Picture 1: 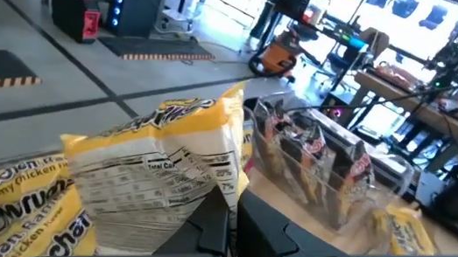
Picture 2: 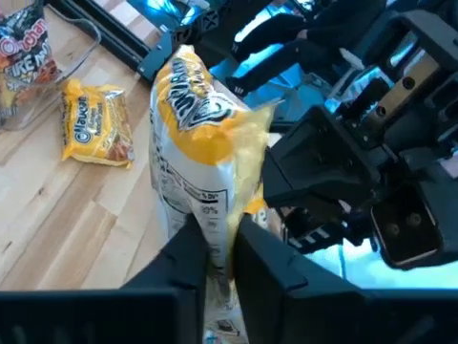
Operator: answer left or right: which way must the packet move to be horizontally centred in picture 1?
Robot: left
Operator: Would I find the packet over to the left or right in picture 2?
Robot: left
